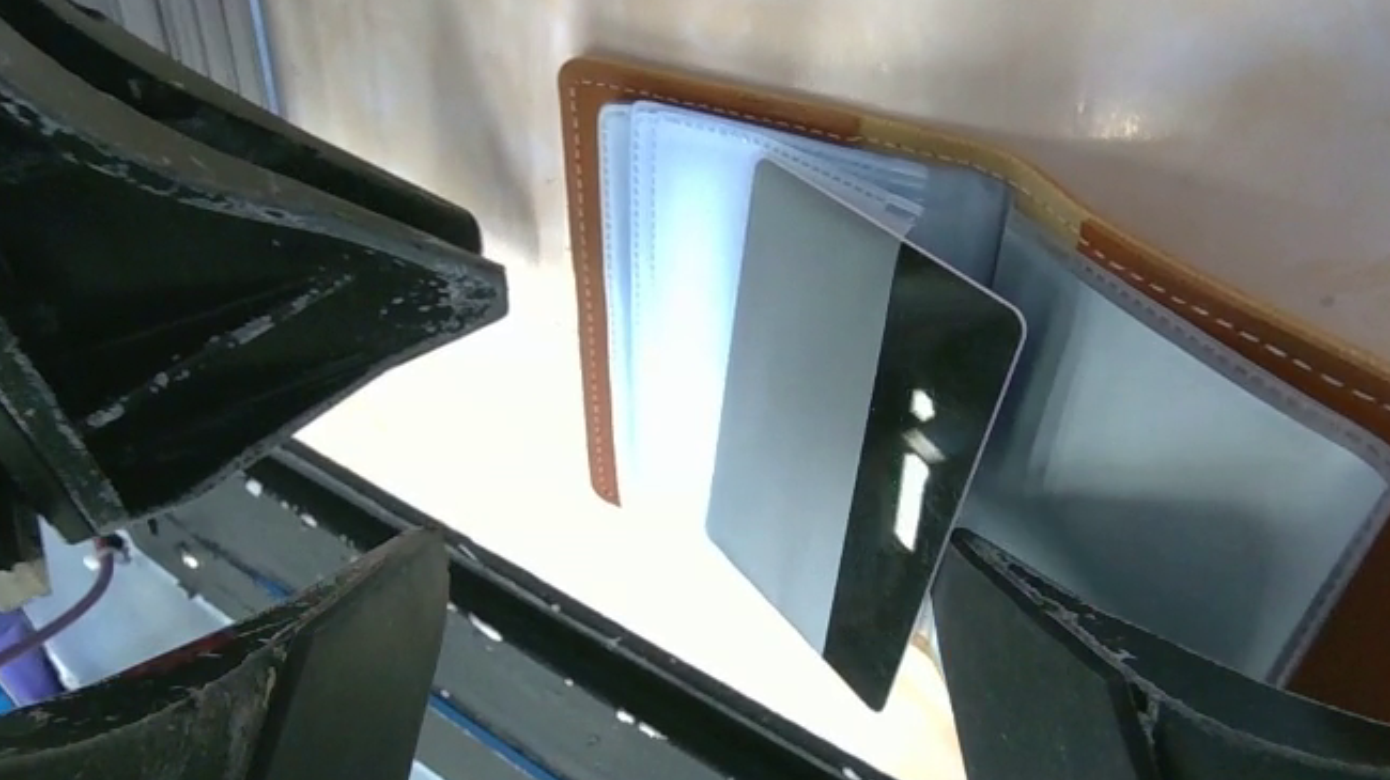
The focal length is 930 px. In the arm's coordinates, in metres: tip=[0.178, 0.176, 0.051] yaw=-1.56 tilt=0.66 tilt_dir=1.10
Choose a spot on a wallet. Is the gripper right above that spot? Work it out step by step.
Wallet: pixel (1275, 501)
Going straight down, the gripper lands at: (770, 466)
Gap right in the image ~ 0.074 m
Gap up in the image ~ 0.029 m (measured parallel to the ground, though from here the point appears below the landing spot)
Image right, in the arm's axes = (cos(yaw), sin(yaw)) = (cos(-1.56), sin(-1.56)) = (0.011, -1.000)
Image up, in the arm's axes = (-sin(yaw), cos(yaw)) = (1.000, 0.011)
Move = gap right * image right + gap up * image up = 0.074 * (0.011, -1.000) + 0.029 * (1.000, 0.011) = (0.030, -0.074) m
New position = tip + move = (0.178, 0.176) + (0.030, -0.074) = (0.208, 0.102) m
Distance to move = sqrt(0.030**2 + (-0.074)**2) = 0.080 m
Lined up (within 0.02 m)? 0.080 >= 0.02, so no
